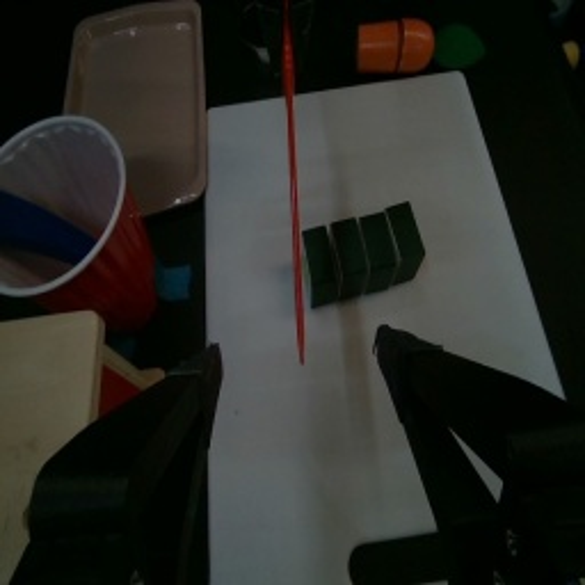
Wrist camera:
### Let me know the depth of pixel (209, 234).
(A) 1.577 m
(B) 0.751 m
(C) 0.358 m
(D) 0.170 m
(C)

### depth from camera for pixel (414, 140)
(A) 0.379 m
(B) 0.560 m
(A)

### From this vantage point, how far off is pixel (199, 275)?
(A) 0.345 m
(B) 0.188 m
(A)

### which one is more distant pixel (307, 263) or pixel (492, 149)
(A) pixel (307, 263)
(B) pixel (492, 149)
(B)

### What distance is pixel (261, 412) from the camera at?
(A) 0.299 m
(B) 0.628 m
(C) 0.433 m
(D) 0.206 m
(A)

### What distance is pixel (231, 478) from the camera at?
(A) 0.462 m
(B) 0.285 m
(B)

